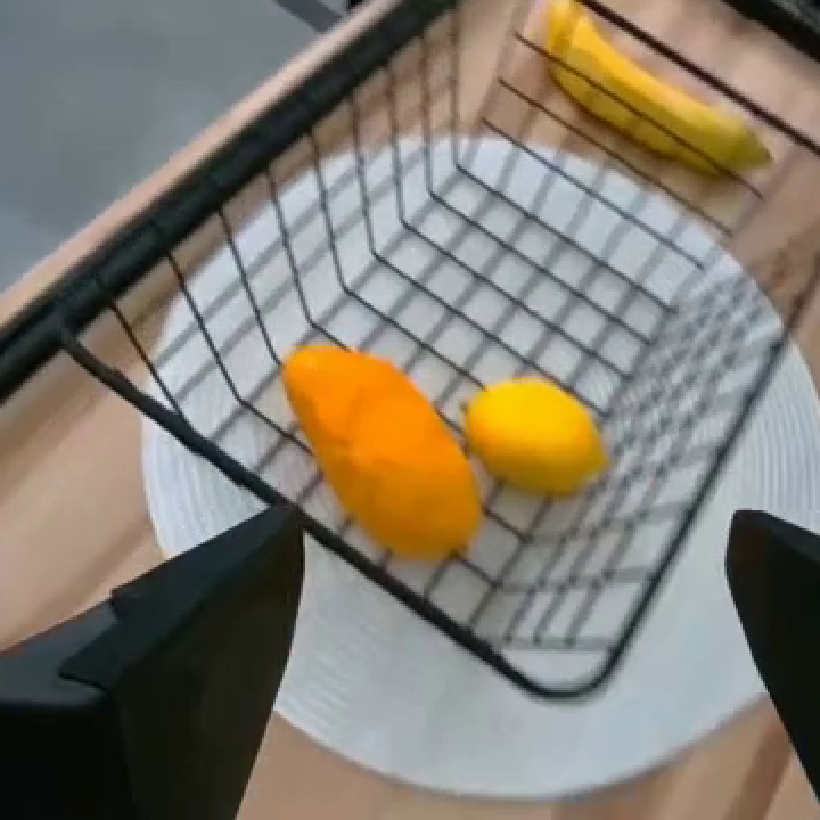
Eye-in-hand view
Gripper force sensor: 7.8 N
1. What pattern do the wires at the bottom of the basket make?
A crisscross grid
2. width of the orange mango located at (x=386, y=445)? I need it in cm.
5.8
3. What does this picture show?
A black wire basket holding an orange fruit-like object and a yellow lemon sits over a round white mat on a wooden surface, with a banana nearby and dark gripper fingers in the foreground.
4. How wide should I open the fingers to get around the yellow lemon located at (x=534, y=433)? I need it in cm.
5.4
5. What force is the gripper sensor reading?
The gripper force sensor reads 7.8 N.
